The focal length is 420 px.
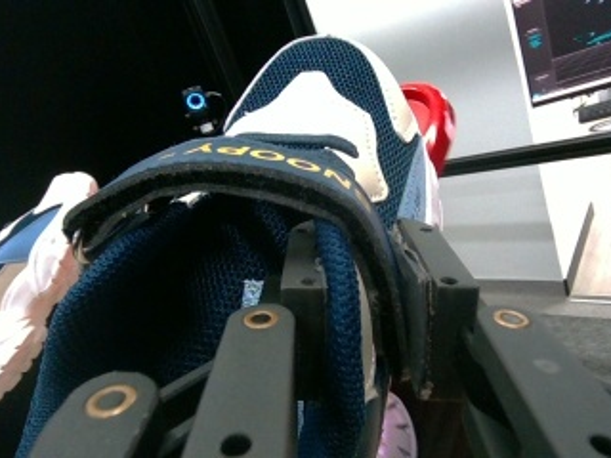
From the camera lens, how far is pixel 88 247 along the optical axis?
87 millimetres

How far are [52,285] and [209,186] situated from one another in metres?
0.349

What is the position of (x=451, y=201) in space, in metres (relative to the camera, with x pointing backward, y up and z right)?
(-1.715, 0.116, 0.615)

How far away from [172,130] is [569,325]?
1.575m

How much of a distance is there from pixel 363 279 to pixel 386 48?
1.667m

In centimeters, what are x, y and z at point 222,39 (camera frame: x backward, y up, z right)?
(-147.3, 67.0, -29.1)

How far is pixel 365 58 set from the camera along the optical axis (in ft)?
0.530

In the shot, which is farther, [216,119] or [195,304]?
[216,119]

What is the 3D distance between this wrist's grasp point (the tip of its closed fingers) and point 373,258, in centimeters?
2.5

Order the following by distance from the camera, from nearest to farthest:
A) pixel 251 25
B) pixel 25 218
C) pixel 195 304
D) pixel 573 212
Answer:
1. pixel 195 304
2. pixel 25 218
3. pixel 251 25
4. pixel 573 212

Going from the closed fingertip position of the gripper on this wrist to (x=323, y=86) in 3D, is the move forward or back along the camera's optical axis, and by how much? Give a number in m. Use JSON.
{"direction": "forward", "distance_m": 0.043}

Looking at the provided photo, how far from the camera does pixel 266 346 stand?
0.064m

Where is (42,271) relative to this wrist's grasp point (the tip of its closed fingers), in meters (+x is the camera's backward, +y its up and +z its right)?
(-0.246, -0.030, -0.235)

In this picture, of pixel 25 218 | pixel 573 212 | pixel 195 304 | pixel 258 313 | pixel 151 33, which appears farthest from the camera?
pixel 573 212

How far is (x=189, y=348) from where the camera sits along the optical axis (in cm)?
10.4

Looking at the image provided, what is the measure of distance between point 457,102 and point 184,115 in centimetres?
98.8

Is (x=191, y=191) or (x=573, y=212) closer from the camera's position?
(x=191, y=191)

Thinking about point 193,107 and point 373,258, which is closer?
point 373,258

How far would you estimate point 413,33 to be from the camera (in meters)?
1.495

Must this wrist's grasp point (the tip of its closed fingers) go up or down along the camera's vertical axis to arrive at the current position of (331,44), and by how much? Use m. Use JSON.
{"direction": "up", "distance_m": 0.080}

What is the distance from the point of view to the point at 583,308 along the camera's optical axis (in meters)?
1.530

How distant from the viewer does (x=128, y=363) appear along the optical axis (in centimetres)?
9.3

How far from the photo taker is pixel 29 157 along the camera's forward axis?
112.3 cm

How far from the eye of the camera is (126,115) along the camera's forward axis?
4.251 ft

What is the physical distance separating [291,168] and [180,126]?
142.9cm

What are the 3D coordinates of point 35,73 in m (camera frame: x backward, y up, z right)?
(-1.140, 0.418, -0.722)

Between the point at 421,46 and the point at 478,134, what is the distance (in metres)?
0.390
